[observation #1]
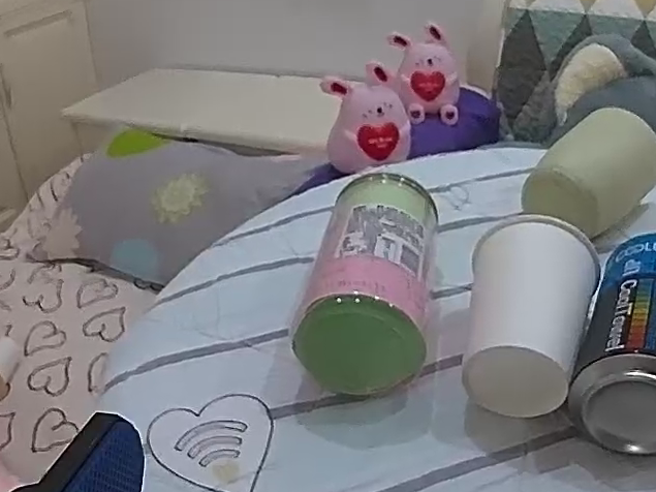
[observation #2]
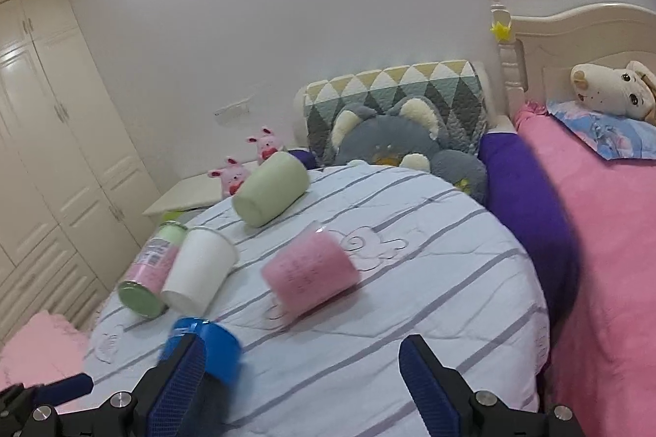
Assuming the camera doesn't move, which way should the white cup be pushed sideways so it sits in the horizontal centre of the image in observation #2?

right

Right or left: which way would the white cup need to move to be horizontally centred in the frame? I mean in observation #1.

left

